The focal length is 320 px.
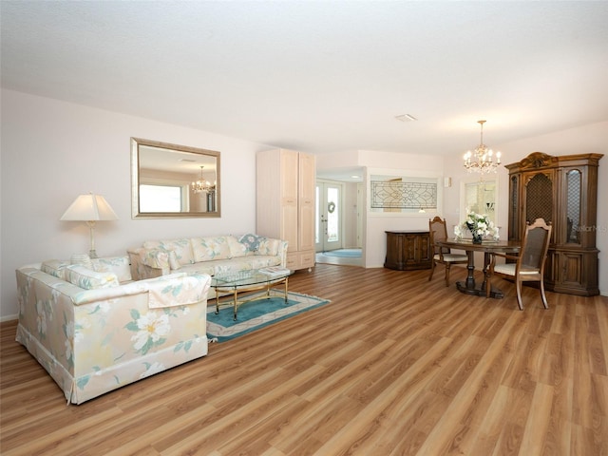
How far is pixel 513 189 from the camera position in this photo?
5391 millimetres

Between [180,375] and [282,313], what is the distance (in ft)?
4.96

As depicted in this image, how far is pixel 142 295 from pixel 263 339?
3.92 feet

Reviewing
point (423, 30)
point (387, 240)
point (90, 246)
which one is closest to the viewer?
point (423, 30)

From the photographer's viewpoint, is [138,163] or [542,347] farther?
[138,163]

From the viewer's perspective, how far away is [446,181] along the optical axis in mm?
7156

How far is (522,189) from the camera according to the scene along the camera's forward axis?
16.9 feet

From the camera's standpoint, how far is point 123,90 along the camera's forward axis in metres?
3.41

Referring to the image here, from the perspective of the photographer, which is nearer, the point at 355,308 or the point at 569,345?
the point at 569,345

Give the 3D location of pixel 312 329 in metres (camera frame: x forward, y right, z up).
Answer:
(3.21, 0.08, -1.02)

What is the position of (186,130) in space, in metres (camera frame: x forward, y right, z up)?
(4.91, -1.82, 1.51)

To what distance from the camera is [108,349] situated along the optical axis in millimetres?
2080

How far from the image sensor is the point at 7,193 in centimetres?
341

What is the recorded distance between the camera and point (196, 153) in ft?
16.5

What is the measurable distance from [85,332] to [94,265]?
150cm

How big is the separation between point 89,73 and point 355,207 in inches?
327

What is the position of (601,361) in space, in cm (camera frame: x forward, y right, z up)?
(252, 236, -106)

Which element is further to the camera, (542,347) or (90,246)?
(90,246)

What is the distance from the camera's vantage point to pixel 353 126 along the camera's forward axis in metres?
4.86

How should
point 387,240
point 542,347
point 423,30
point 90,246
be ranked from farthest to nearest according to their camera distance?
point 387,240, point 90,246, point 542,347, point 423,30

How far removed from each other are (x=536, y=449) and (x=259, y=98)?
3.69 m

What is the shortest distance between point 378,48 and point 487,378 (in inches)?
103

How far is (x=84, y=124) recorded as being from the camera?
3.89 metres
